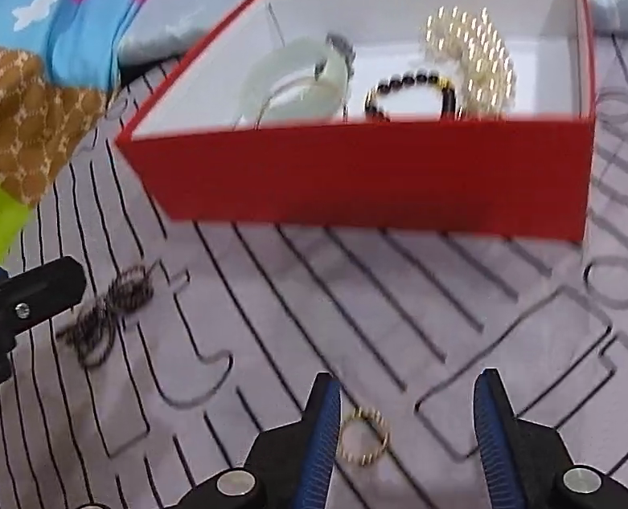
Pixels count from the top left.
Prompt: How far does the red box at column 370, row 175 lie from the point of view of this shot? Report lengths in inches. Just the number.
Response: 7.9

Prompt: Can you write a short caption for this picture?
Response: A robot gripper reaches for a small gold-coloured ring on patterned fabric, near a box of jewellery.

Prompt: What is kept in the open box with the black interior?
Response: The inside of the box is actually white, and it holds bracelets and a bunch of pearl-like beads.

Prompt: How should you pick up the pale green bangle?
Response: Grip its rim gently and avoid knocking it.

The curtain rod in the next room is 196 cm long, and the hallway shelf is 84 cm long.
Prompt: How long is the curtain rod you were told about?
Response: The curtain rod is 196 cm long.

